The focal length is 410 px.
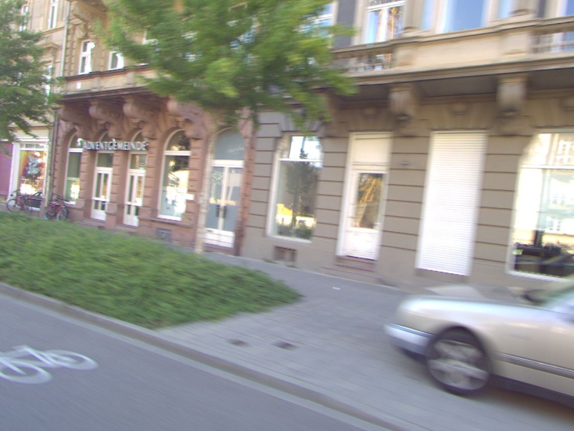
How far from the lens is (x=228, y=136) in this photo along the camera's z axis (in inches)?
553

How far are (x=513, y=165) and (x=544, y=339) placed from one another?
6416 mm

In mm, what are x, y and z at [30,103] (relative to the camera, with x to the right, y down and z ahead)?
(-8221, -3455, 13251)

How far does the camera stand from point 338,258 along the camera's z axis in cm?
1129

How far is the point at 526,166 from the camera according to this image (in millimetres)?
9144

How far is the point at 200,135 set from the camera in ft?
46.5

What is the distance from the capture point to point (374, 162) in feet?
36.5

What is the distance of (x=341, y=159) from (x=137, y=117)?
795 centimetres

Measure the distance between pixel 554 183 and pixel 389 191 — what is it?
359 cm

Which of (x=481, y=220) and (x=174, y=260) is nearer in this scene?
(x=174, y=260)

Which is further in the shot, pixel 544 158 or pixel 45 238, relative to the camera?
pixel 544 158

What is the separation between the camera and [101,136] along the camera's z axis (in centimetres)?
1801

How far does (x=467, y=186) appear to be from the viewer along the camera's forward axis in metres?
9.78

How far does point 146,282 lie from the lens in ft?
19.0

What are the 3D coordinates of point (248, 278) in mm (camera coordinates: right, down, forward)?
(-660, 1042, 6911)

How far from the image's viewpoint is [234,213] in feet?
45.1

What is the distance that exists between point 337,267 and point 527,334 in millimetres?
7493

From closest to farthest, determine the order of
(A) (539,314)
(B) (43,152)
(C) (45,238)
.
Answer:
(A) (539,314), (C) (45,238), (B) (43,152)

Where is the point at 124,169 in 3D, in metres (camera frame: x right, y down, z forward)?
(-6.62, -1.78, 16.72)

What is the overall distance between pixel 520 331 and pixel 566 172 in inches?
265

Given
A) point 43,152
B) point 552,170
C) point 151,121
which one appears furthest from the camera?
point 43,152

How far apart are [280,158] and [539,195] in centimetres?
703
